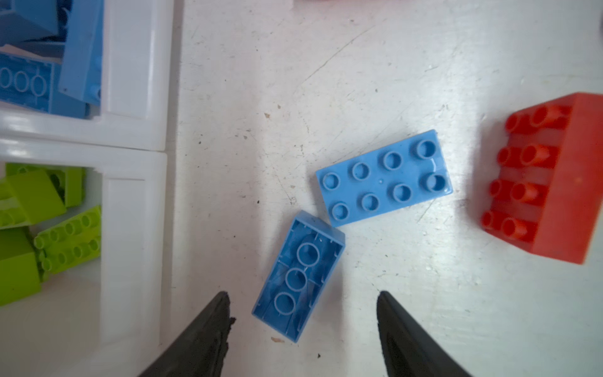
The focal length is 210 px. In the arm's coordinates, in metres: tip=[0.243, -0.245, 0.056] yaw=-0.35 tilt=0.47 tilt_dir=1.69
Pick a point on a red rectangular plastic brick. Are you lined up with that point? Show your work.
Red rectangular plastic brick: pixel (547, 187)
Going straight down, the gripper lands at: (312, 278)
Offset right in the picture ~ 0.102 m
Offset up in the picture ~ 0.049 m
Picture right, in the arm's axes = (cos(yaw), sin(yaw)) = (cos(-0.35), sin(-0.35)) = (0.939, -0.343)
Picture up, in the arm's axes = (-sin(yaw), cos(yaw)) = (0.343, 0.939)
Move = offset right * picture right + offset up * picture up = 0.102 * (0.939, -0.343) + 0.049 * (0.343, 0.939) = (0.113, 0.011) m
New position = tip + move = (0.243, -0.245) + (0.113, 0.011) = (0.356, -0.234) m
Distance to move = sqrt(0.113**2 + 0.011**2) = 0.114 m
Lined up (within 0.02 m)? 0.114 >= 0.02, so no
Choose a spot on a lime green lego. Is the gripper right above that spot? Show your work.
Lime green lego: pixel (67, 244)
Going straight down, the gripper lands at: (312, 278)
Offset right in the picture ~ -0.179 m
Offset up in the picture ~ 0.009 m
Picture right, in the arm's axes = (cos(yaw), sin(yaw)) = (cos(-0.35), sin(-0.35)) = (0.939, -0.343)
Picture up, in the arm's axes = (-sin(yaw), cos(yaw)) = (0.343, 0.939)
Move = offset right * picture right + offset up * picture up = -0.179 * (0.939, -0.343) + 0.009 * (0.343, 0.939) = (-0.165, 0.070) m
New position = tip + move = (0.243, -0.245) + (-0.165, 0.070) = (0.078, -0.175) m
Distance to move = sqrt((-0.165)**2 + 0.070**2) = 0.179 m
Lined up (within 0.02 m)? 0.179 >= 0.02, so no
